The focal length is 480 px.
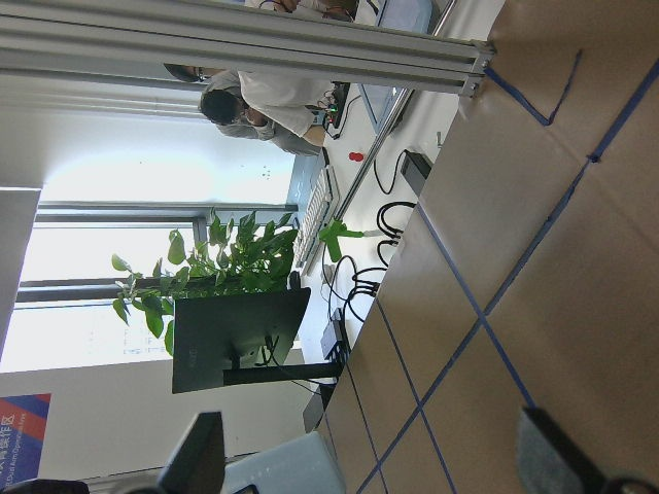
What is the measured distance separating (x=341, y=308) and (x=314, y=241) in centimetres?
29.0

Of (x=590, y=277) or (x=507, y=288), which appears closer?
(x=590, y=277)

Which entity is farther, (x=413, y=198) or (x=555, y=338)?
(x=413, y=198)

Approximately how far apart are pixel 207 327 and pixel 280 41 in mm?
784

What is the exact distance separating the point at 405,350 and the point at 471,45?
502mm

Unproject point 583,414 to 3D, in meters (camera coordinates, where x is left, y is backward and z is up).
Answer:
(-0.255, -0.484, -0.170)

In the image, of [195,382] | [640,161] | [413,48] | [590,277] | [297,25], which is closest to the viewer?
[640,161]

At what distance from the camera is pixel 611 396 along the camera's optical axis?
1.486ft

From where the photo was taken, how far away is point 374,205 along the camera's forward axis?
1121mm

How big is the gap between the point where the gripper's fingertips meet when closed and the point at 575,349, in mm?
412

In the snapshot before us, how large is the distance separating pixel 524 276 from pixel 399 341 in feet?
1.145

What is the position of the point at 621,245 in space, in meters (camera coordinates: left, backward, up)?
(-0.267, -0.441, 0.001)

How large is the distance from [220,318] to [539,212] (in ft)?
2.604

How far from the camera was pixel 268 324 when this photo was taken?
3.929 ft

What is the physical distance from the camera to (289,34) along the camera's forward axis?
0.518 metres

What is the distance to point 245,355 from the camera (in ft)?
4.221

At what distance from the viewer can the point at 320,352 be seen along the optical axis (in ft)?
4.865

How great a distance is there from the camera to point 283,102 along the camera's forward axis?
1.660m

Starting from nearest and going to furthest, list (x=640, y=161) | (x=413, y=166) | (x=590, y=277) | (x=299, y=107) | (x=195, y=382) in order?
(x=640, y=161) < (x=590, y=277) < (x=413, y=166) < (x=195, y=382) < (x=299, y=107)

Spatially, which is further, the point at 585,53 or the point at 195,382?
the point at 195,382

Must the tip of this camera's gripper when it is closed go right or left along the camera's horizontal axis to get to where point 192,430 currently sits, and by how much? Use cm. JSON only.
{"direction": "left", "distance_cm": 5.0}

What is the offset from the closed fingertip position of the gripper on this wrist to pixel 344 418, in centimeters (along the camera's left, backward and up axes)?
(-1.8, -97.5, -34.9)

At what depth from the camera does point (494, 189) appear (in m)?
0.607

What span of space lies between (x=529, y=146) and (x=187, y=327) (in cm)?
85.9

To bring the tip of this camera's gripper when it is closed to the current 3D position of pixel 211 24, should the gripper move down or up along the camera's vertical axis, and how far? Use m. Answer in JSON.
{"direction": "up", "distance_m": 0.287}

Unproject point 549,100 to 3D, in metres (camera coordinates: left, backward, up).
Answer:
(-0.237, -0.520, 0.160)

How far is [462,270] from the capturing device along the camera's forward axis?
2.216 feet
